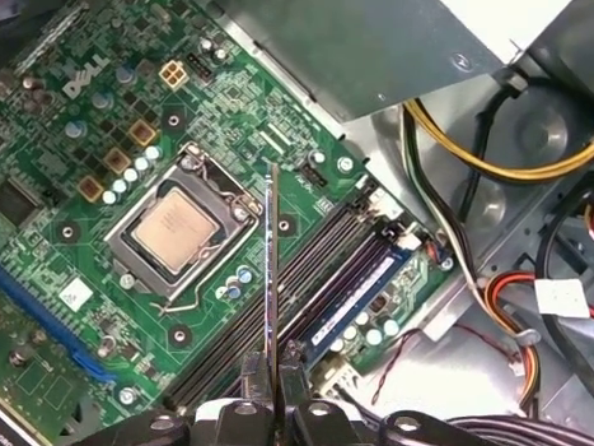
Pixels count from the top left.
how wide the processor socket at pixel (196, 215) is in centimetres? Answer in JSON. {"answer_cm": 6.7}
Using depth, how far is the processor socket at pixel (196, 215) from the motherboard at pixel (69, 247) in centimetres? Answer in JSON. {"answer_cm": 6.5}
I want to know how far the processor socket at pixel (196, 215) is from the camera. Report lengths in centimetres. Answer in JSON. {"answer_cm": 24.4}
